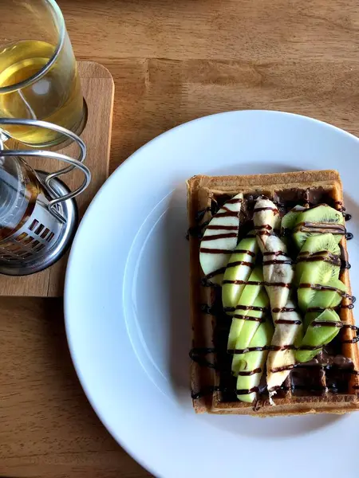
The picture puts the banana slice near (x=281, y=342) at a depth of 51cm.
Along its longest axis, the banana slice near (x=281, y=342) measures 7cm.
